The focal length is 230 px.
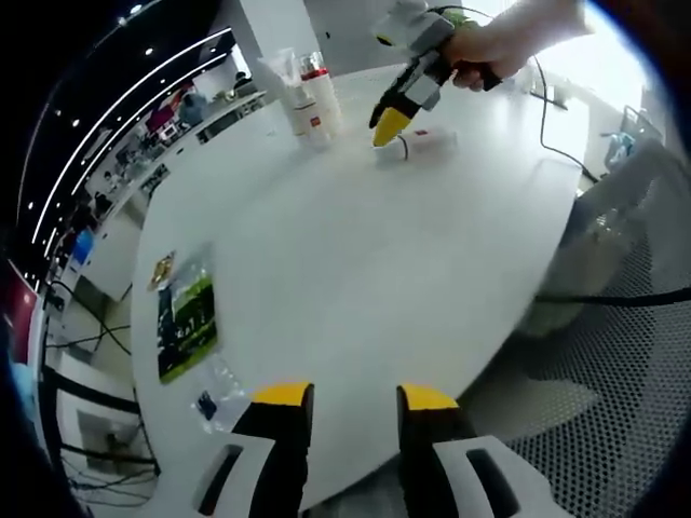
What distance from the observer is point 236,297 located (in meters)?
0.198

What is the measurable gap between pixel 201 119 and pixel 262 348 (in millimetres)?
3750

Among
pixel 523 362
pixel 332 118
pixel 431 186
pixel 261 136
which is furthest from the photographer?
pixel 261 136

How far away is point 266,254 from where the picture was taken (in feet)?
0.714

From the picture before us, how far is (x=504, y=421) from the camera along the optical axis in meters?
0.102

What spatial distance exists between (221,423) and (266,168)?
0.363 meters

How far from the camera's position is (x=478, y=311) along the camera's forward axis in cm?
14.4

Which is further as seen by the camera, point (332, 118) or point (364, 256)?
point (332, 118)

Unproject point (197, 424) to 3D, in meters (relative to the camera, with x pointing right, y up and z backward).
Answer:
(-0.145, -0.130, -0.139)

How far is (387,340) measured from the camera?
0.149m

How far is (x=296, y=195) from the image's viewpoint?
0.258 m

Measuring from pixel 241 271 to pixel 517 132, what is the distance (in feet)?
1.574

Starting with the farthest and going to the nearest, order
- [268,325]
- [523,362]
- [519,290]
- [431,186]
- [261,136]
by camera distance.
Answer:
[261,136] → [431,186] → [268,325] → [519,290] → [523,362]

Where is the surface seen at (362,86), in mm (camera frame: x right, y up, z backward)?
(19, 657, -561)

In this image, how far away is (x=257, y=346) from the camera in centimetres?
16.7

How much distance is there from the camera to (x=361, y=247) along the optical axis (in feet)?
0.637

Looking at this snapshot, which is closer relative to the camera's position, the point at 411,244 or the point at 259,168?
the point at 411,244

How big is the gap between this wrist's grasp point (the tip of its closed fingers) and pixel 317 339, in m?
0.045

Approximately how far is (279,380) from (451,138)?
1.090 ft

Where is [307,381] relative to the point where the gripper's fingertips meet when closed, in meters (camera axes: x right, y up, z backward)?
(-0.032, -0.019, -0.022)

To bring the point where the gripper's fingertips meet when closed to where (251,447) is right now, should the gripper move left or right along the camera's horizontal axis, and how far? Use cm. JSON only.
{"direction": "left", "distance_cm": 3.1}

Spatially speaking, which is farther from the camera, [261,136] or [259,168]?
[261,136]

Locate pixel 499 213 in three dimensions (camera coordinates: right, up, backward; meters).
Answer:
(0.137, 0.066, -0.182)

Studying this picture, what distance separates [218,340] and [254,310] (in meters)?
0.048

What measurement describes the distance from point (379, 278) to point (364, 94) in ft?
2.003

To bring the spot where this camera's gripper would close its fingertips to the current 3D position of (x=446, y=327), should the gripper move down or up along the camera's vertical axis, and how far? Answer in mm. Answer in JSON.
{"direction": "up", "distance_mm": 19}

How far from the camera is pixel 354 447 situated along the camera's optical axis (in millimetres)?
117
